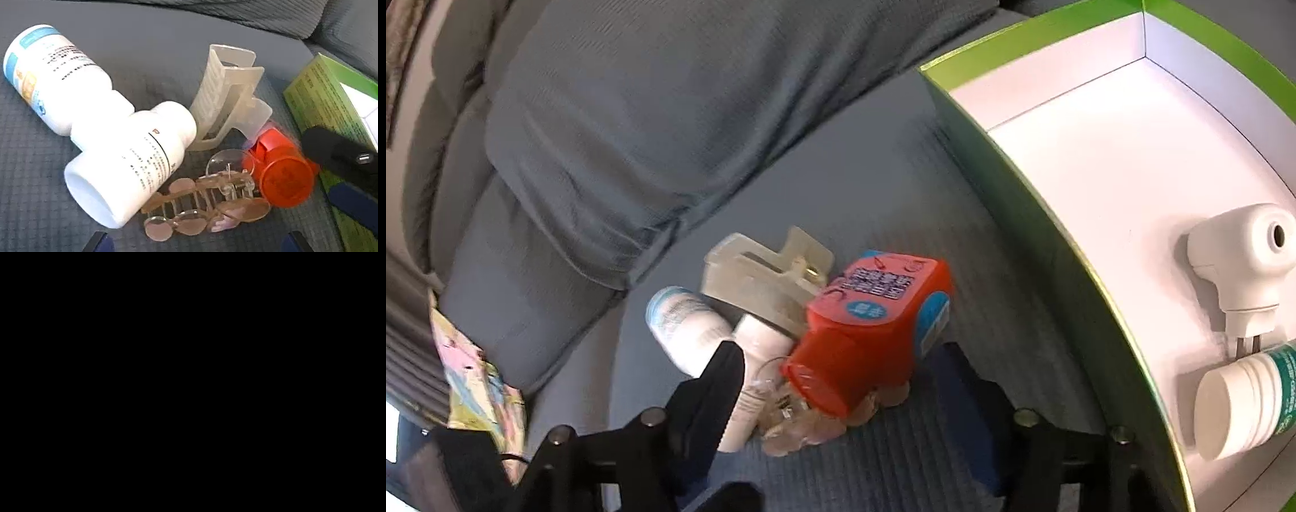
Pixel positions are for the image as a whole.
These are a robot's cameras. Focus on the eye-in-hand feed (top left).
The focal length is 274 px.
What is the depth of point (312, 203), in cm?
23.4
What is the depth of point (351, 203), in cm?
16.5
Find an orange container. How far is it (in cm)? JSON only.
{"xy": [283, 174], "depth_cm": 15.5}
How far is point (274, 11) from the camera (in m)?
0.37
